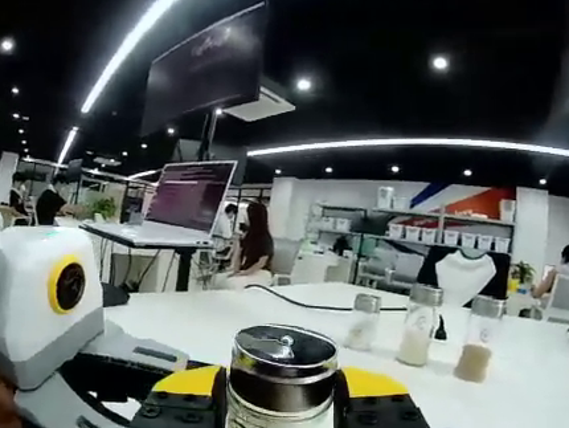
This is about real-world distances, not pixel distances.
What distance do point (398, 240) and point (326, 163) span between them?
86.41 inches

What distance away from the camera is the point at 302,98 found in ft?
11.958

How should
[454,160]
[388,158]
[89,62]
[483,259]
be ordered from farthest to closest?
[388,158] → [454,160] → [89,62] → [483,259]

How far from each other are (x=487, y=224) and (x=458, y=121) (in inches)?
76.41

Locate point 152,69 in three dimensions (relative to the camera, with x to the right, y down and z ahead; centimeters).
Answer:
(-52.8, -60.6, 94.3)

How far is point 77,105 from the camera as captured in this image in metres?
3.667

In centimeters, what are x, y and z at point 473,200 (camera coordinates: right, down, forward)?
(348.4, -33.8, 432.8)

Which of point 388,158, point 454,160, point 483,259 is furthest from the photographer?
point 388,158

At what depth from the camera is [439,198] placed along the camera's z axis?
15.826ft

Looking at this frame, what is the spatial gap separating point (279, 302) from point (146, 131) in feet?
2.549

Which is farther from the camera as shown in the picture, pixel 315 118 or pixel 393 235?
pixel 393 235

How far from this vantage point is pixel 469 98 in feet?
8.818

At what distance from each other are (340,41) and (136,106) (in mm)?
3366

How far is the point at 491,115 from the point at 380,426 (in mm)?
4143

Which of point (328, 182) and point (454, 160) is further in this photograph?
point (328, 182)

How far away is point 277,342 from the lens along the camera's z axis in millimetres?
112

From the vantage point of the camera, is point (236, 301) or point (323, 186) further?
point (323, 186)

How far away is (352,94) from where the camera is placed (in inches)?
131.96

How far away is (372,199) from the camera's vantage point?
5.577 meters

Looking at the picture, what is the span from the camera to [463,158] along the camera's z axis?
14.655ft

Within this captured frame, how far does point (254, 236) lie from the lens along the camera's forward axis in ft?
7.883

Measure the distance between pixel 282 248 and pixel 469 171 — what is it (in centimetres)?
414.0

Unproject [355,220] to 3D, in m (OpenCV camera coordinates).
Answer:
(1.030, 0.086, 3.988)
